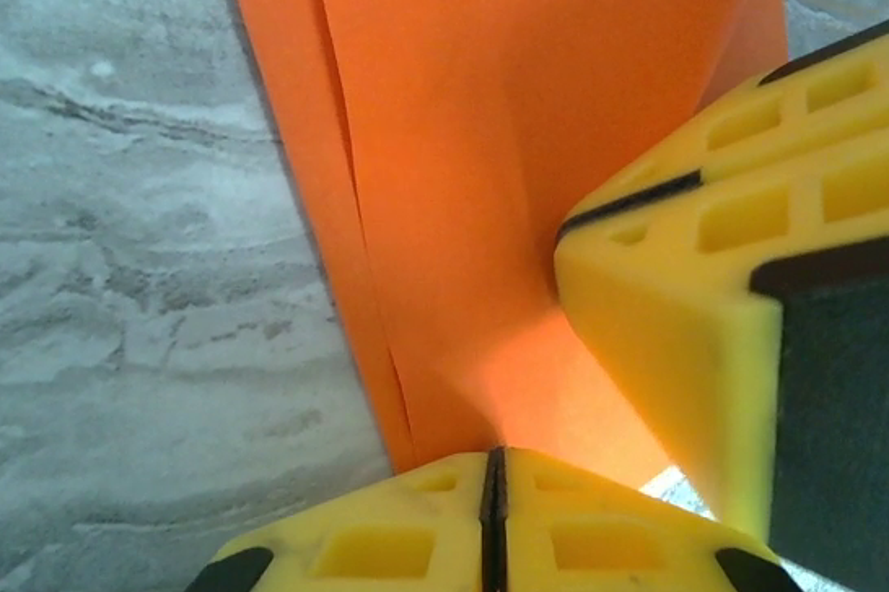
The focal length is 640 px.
(1) Robot: what's my move to the orange paper sheet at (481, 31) in my own frame, on all axes in m?
Solution: left by 0.002 m, up by 0.061 m and forward by 0.016 m
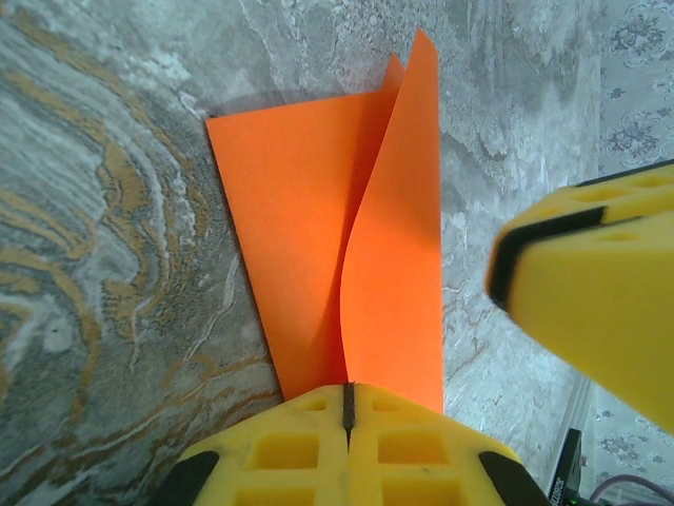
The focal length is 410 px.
(2) Robot: what's my move to the paper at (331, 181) in my own frame, on all axes in m?
Solution: left by 0.004 m, up by 0.046 m and forward by 0.022 m
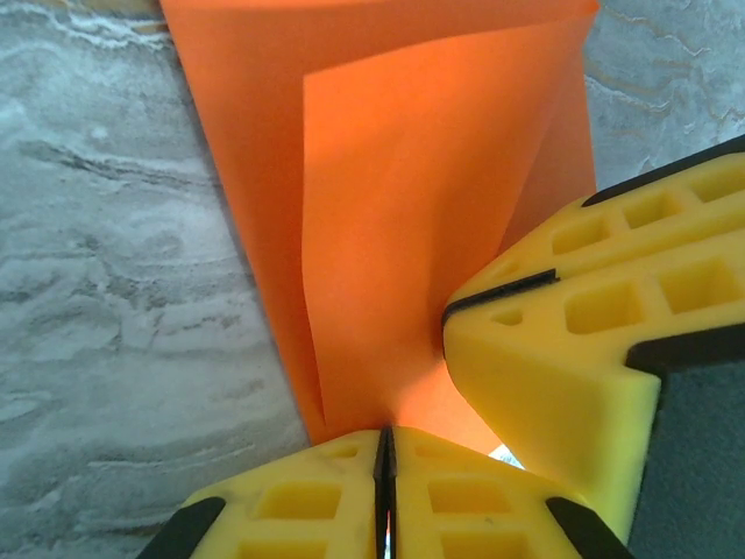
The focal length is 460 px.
(3) Robot: what's my move to the orange paper sheet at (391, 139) in my own frame, on all axes in m?
Solution: right by 0.001 m, up by 0.059 m and forward by 0.016 m
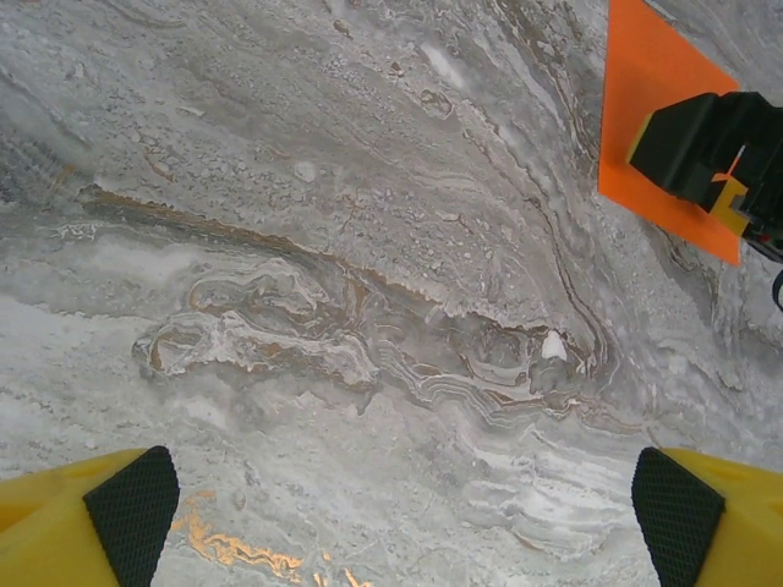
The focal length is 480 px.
(4) Robot: what's my move to the orange paper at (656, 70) in my own frame, on all axes in m?
Solution: right by 0.211 m, up by 0.070 m and forward by 0.372 m
